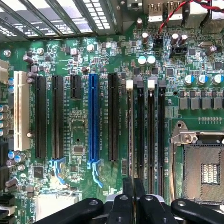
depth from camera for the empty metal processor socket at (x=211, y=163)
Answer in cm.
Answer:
Depth: 17.6 cm.
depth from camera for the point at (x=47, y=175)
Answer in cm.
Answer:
Depth: 20.8 cm.
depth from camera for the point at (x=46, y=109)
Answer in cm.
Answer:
Depth: 20.8 cm.
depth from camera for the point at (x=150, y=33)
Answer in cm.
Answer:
Depth: 18.9 cm.
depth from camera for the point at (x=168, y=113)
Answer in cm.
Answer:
Depth: 18.5 cm.
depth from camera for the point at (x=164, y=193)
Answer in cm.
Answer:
Depth: 18.3 cm.
